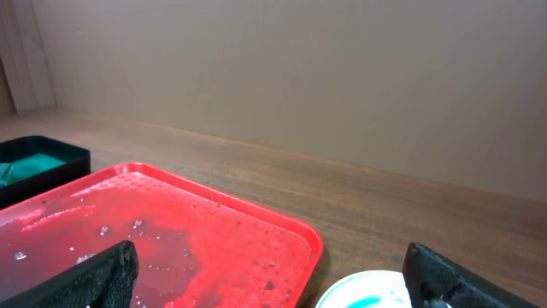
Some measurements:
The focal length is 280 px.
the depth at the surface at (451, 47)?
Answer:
48.2 cm
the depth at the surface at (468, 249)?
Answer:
38.5 cm
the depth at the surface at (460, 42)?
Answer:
47.5 cm
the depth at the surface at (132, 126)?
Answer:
76.7 cm
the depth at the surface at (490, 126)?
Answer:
50.2 cm
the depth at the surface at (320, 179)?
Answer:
54.8 cm
